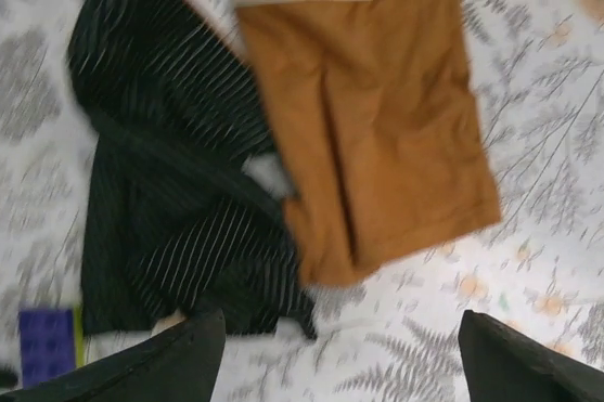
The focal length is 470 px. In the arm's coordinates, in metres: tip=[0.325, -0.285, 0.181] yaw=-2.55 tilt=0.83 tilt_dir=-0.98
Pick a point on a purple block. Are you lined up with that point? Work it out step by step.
Purple block: pixel (47, 324)
Going straight down, the gripper lands at: (340, 284)
Error right in the picture ≈ -0.189 m
Error up in the picture ≈ -0.027 m
Picture right, in the arm's axes = (cos(yaw), sin(yaw)) = (cos(-2.55), sin(-2.55)) = (-0.830, -0.558)
Picture up, in the arm's axes = (-sin(yaw), cos(yaw)) = (0.558, -0.830)
Move = error right · picture right + error up · picture up = -0.189 · (-0.830, -0.558) + (-0.027) · (0.558, -0.830) = (0.142, 0.128) m
New position = tip + move = (0.325, -0.285) + (0.142, 0.128) = (0.467, -0.157) m
Distance to move = √(0.142² + 0.128²) = 0.191 m
Lined up (within 0.02 m)? 0.191 ≥ 0.02, so no
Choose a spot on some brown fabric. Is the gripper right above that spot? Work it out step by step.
Brown fabric: pixel (357, 62)
Going straight down, the gripper lands at: (340, 284)
Error right in the picture ≈ 0.009 m
Error up in the picture ≈ 0.136 m
Picture right, in the arm's axes = (cos(yaw), sin(yaw)) = (cos(-2.55), sin(-2.55)) = (-0.830, -0.558)
Picture up, in the arm's axes = (-sin(yaw), cos(yaw)) = (0.558, -0.830)
Move = error right · picture right + error up · picture up = 0.009 · (-0.830, -0.558) + 0.136 · (0.558, -0.830) = (0.068, -0.118) m
New position = tip + move = (0.325, -0.285) + (0.068, -0.118) = (0.393, -0.403) m
Distance to move = √(0.068² + (-0.118)²) = 0.136 m
Lined up (within 0.02 m)? 0.136 ≥ 0.02, so no
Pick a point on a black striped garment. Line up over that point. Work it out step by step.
Black striped garment: pixel (188, 238)
Going straight down, the gripper lands at: (340, 284)
Error right in the picture ≈ -0.090 m
Error up in the picture ≈ 0.028 m
Picture right, in the arm's axes = (cos(yaw), sin(yaw)) = (cos(-2.55), sin(-2.55)) = (-0.830, -0.558)
Picture up, in the arm's axes = (-sin(yaw), cos(yaw)) = (0.558, -0.830)
Move = error right · picture right + error up · picture up = -0.090 · (-0.830, -0.558) + 0.028 · (0.558, -0.830) = (0.090, 0.027) m
New position = tip + move = (0.325, -0.285) + (0.090, 0.027) = (0.415, -0.258) m
Distance to move = √(0.090² + 0.027²) = 0.094 m
Lined up before moving (within 0.02 m)? 0.094 ≥ 0.02, so no
